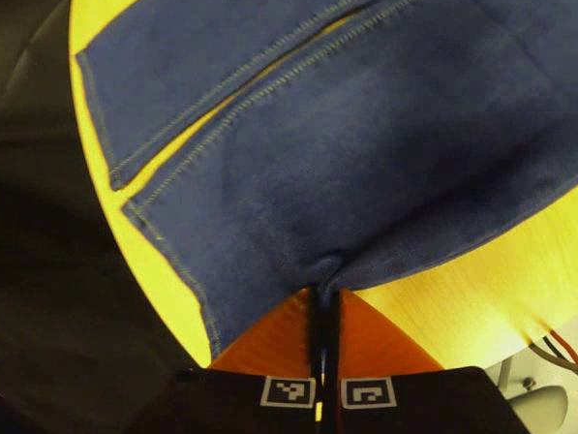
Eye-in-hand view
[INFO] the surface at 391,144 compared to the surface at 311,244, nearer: surface at 391,144
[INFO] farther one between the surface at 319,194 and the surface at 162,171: surface at 162,171
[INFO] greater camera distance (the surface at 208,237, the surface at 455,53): surface at 208,237
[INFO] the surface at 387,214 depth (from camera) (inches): 6.3
